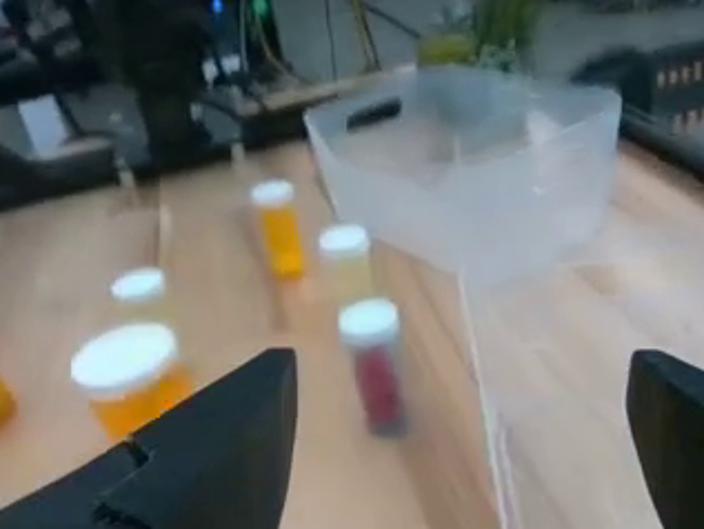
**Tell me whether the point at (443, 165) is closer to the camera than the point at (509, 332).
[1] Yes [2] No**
[2] No

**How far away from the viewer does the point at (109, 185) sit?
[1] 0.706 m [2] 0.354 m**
[1] 0.706 m

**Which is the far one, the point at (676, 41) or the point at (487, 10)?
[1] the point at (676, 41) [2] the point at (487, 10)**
[1] the point at (676, 41)

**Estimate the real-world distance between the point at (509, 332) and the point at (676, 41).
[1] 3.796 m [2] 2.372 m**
[1] 3.796 m

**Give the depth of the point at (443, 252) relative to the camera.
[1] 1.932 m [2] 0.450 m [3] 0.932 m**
[2] 0.450 m

